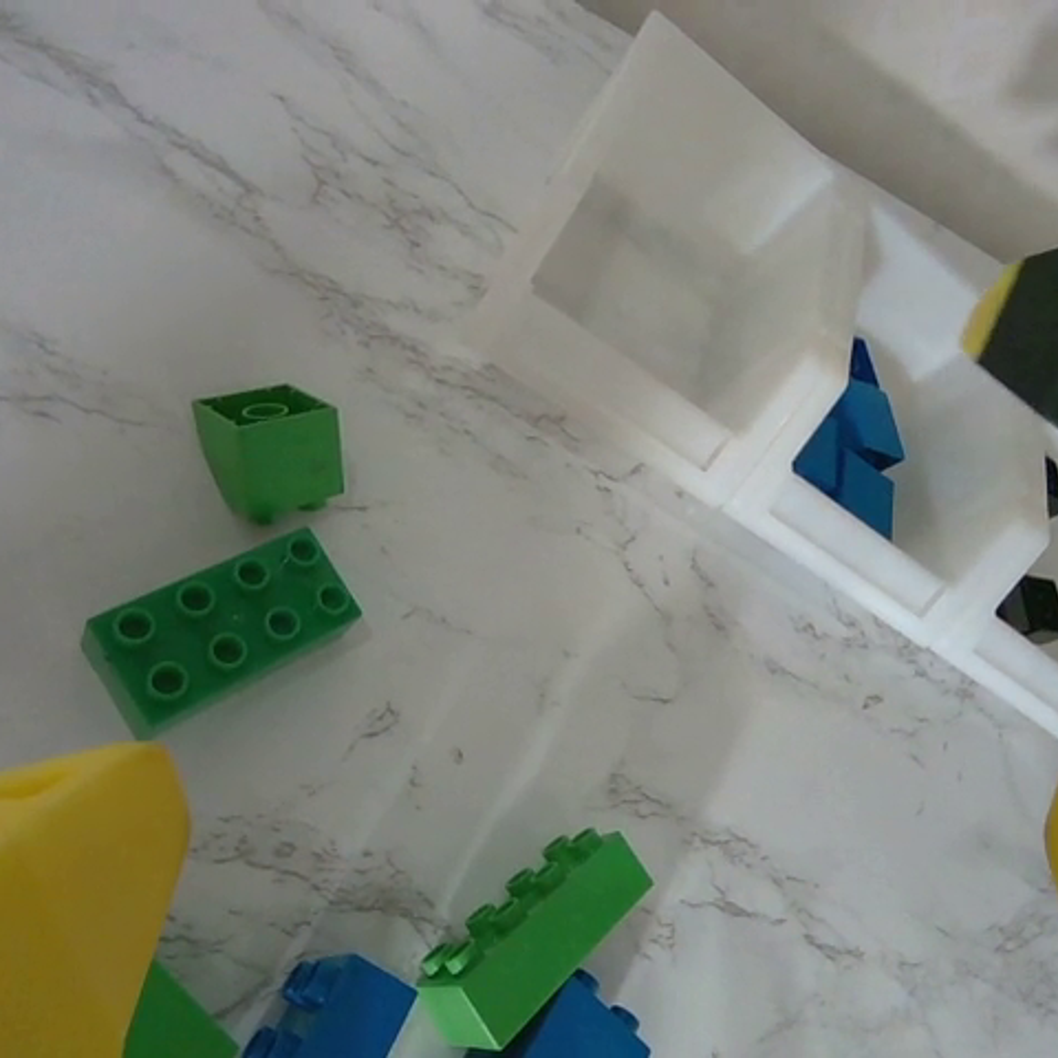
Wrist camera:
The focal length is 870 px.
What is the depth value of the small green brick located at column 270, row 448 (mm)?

248 mm.

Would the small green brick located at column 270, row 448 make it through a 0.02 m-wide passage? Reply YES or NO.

NO.

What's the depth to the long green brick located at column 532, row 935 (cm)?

22.7 cm.

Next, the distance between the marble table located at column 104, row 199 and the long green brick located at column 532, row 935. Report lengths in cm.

26.6 cm.

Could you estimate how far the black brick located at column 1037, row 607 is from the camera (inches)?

17.4 in.

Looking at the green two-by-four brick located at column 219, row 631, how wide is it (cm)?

3.2 cm.

